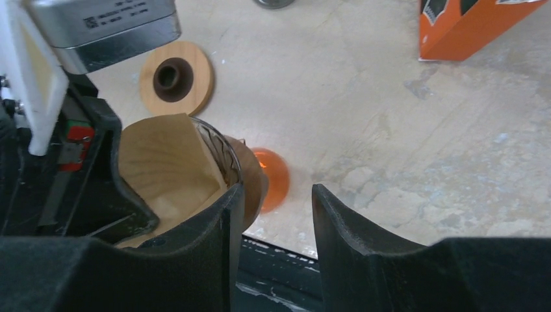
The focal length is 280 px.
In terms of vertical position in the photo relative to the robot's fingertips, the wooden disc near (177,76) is further up.
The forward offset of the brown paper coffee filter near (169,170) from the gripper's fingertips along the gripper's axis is 6 centimetres.
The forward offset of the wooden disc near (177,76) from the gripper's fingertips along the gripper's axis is 27 centimetres.
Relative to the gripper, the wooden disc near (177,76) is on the left.
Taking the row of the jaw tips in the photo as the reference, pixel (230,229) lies below it.
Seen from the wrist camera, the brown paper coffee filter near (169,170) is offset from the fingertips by 9 centimetres to the left.
